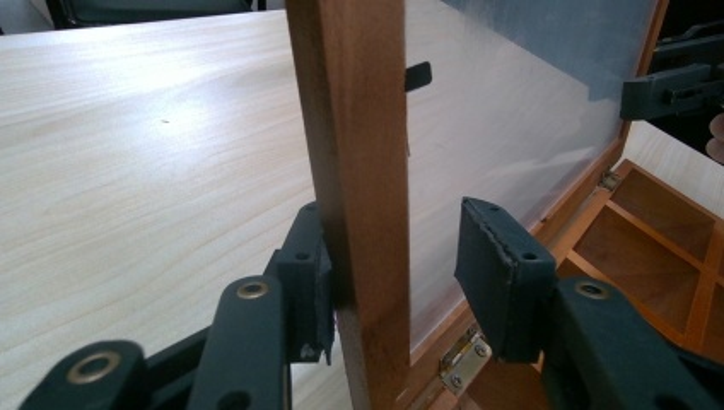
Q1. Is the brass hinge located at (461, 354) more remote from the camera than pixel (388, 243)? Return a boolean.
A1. true

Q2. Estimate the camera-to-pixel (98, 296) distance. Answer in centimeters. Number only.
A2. 16.4

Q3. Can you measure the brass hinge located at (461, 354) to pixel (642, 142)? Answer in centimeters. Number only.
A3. 41.9

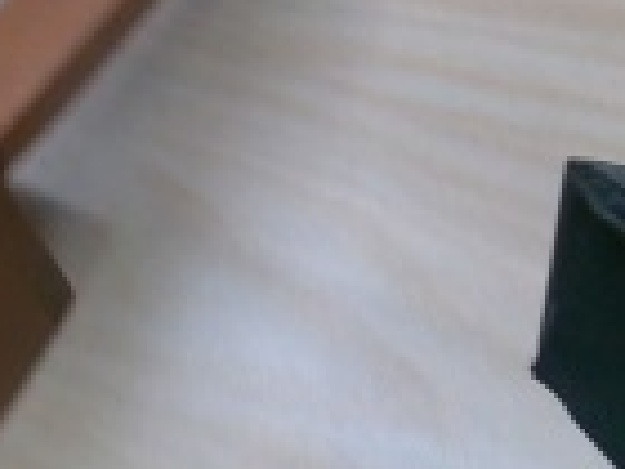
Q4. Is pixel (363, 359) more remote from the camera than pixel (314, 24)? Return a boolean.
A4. false

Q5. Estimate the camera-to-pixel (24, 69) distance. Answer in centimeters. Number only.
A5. 14.5

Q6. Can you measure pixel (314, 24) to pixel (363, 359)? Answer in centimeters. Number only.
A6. 7.1

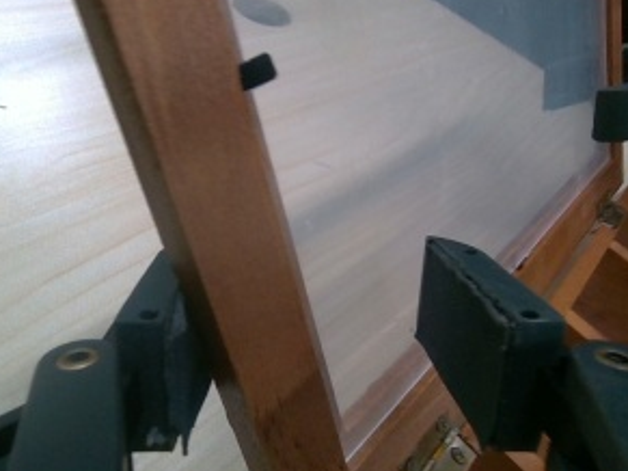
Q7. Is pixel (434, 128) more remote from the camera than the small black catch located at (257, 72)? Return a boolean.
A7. true

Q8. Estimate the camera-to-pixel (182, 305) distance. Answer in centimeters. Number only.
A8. 7.1

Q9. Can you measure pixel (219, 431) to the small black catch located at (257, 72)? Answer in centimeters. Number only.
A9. 13.0

